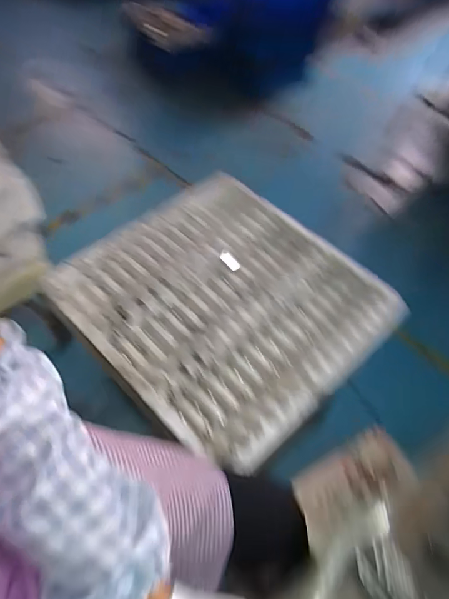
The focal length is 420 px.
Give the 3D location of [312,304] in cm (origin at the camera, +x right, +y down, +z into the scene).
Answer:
(19.8, 1.1, 94.6)

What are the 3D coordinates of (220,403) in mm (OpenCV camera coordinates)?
(-7, 191, 766)

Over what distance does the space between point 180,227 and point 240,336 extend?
362 millimetres

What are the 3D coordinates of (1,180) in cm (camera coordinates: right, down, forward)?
(-37.3, -19.8, 71.4)

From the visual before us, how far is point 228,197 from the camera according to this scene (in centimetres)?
108.8

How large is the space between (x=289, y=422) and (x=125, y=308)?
0.379 meters

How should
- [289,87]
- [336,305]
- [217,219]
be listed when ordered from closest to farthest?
[336,305]
[217,219]
[289,87]

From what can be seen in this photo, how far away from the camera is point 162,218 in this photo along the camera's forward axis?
104.1 cm

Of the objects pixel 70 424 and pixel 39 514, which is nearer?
pixel 39 514

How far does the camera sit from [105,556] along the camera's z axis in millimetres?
305

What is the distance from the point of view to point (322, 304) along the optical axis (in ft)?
3.083

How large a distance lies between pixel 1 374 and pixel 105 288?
1.927ft

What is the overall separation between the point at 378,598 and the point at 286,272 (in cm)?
68.8

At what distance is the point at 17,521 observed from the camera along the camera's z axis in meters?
0.308

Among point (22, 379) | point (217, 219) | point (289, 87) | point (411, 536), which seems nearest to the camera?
point (22, 379)

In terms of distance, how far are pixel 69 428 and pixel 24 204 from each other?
544 mm

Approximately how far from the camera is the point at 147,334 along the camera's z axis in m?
0.842

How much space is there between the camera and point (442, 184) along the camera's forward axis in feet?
8.174

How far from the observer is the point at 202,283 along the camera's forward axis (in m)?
0.907

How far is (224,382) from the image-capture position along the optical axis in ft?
2.564

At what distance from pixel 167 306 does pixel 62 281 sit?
23.2 cm

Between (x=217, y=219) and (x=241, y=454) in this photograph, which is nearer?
(x=241, y=454)

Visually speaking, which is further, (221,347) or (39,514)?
(221,347)
